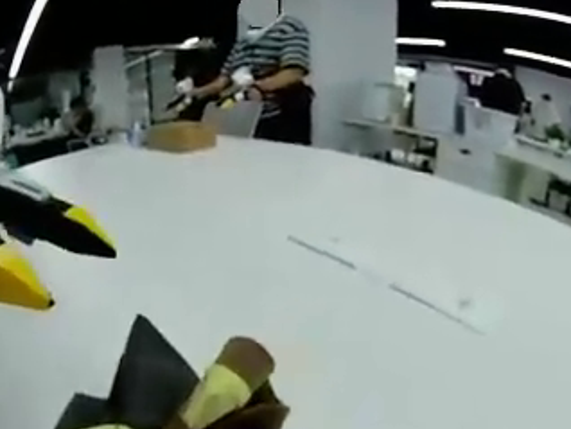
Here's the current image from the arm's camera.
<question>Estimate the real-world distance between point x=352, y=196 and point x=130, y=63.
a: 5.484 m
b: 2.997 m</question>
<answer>a</answer>
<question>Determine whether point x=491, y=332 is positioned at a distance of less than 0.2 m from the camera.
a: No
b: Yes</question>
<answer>a</answer>
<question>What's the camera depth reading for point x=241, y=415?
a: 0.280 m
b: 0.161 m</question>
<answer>b</answer>
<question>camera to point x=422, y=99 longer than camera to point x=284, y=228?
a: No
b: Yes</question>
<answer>b</answer>
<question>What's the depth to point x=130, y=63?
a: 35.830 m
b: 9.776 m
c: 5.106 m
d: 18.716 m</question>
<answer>c</answer>
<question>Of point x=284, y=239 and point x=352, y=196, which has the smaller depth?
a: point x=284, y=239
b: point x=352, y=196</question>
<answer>a</answer>
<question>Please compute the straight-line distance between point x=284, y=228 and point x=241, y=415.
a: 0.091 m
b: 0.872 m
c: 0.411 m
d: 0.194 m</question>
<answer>c</answer>
